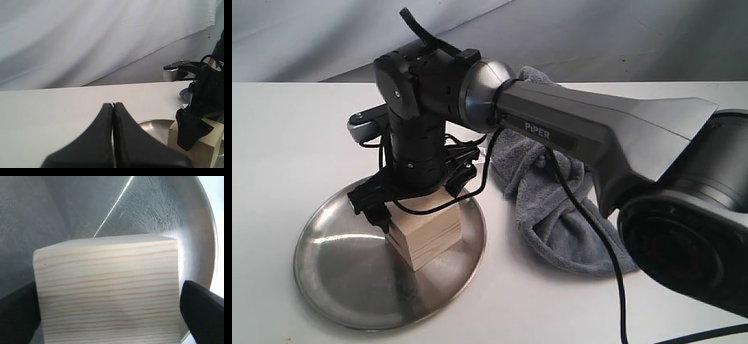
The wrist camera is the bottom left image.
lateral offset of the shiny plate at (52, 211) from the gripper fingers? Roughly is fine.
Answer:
6cm left
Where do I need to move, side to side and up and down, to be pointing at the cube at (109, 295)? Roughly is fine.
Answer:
0cm left, 2cm up
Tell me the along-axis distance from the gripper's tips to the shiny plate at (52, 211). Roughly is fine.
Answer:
7cm
